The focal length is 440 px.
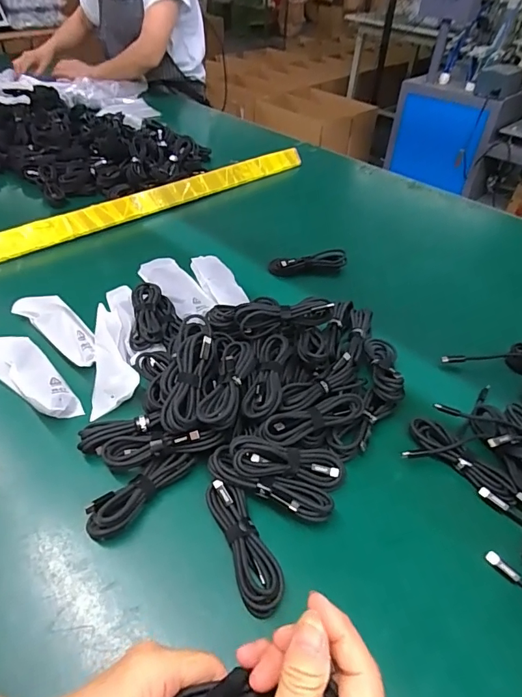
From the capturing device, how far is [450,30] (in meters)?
2.15

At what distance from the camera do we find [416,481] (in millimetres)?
429

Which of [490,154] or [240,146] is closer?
[240,146]

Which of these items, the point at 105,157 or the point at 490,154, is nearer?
the point at 105,157

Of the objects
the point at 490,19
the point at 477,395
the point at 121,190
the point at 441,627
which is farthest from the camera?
the point at 490,19

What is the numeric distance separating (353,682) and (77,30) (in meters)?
1.88

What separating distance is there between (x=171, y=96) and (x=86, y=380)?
48.00 inches

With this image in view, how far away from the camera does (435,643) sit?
0.33 meters

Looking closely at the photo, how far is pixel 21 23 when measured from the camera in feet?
5.29

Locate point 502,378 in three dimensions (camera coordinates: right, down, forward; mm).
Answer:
(287, 36, 518)

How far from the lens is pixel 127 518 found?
1.209ft

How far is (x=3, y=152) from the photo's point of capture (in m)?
0.91

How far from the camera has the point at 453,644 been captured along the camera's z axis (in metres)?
0.33

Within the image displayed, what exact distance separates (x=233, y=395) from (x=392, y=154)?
229.9cm

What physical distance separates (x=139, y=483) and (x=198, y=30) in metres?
1.48

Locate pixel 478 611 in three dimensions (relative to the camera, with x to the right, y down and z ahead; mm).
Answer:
(171, 207, 342)

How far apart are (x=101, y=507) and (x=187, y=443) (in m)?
0.09

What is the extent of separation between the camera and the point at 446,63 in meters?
2.27

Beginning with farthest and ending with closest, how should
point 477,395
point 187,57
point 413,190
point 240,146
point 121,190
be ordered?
point 187,57, point 240,146, point 413,190, point 121,190, point 477,395

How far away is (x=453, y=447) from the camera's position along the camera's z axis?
428 mm

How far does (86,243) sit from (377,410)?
552 mm

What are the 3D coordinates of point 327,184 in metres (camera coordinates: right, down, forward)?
(0.143, -0.355, 0.945)

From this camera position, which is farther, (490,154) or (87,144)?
(490,154)
